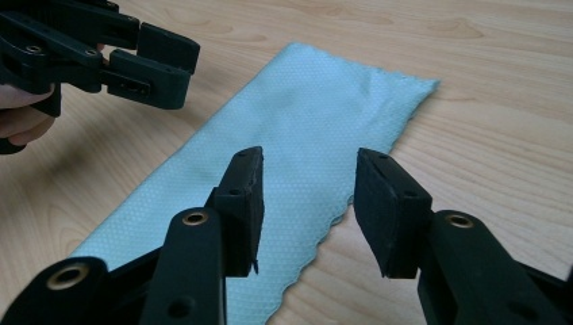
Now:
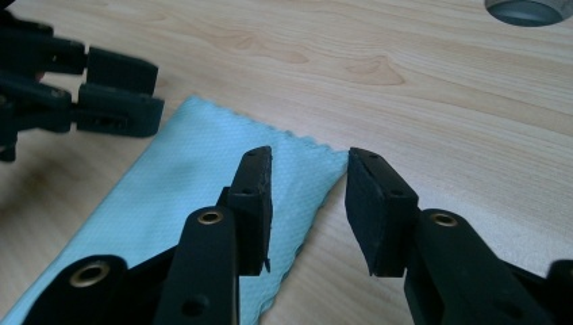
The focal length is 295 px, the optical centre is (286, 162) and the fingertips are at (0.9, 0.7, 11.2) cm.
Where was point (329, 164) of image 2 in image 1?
[417, 88]
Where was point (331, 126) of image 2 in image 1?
[416, 66]
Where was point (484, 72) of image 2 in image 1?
[560, 27]
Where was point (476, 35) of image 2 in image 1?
[552, 2]
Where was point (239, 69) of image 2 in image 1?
[331, 29]
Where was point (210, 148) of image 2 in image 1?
[308, 79]
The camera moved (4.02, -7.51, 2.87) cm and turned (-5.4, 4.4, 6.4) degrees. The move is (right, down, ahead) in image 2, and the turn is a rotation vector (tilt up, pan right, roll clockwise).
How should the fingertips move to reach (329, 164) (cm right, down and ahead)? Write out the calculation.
Match in image 1: (417, 88)
Lens distortion: small
Corrected for the turn = (417, 88) rotated by (5.4, -4.4, -6.4) degrees = (384, 47)
Shift in y = 47 − 164 = -117 px
Pixels from centre = 47 − 162 = -115 px
Depth = (focal length × move down − pixels from centre × move ahead) ÷ shift = (295 × (-7.51) − (-115) × 2.87) ÷ (-117) = (-2215.45 − (-330.05)) ÷ (-117) = -1885.4 ÷ (-117) = 16.1 cm
Right of the camera = (x − centre x) × depth ÷ focal length = (329 − 286) × 16.1 ÷ 295 = 2.3 cm
Down from the camera = (y − centre y) × depth ÷ focal length = (164 − 162) × 16.1 ÷ 295 = 0.1 cm
Offset = (right, down, depth) − fingertips = (2.3, 0.1, 16.1) − (0.9, 0.7, 11.2) = (1.4, -0.6, 4.9) cm
Between the fingers? no
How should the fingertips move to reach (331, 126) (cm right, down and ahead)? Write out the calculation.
Match in image 1: (416, 66)
Lens distortion: small
Corrected for the turn = (416, 66) rotated by (5.4, -4.4, -6.4) degrees = (381, 25)
Shift in y = 25 − 126 = -101 px
Pixels from centre = 25 − 162 = -137 px
Depth = (focal length × move down − pixels from centre × move ahead) ÷ shift = (295 × (-7.51) − (-137) × 2.87) ÷ (-101) = (-2215.45 − (-393.19)) ÷ (-101) = -1822.26 ÷ (-101) = 18.0 cm
Right of the camera = (x − centre x) × depth ÷ focal length = (331 − 286) × 18.0 ÷ 295 = 2.7 cm
Down from the camera = (y − centre y) × depth ÷ focal length = (126 − 162) × 18.0 ÷ 295 = -2.2 cm
Offset = (right, down, depth) − fingertips = (2.7, -2.2, 18.0) − (0.9, 0.7, 11.2) = (1.8, -2.9, 6.8) cm
Between the fingers? no
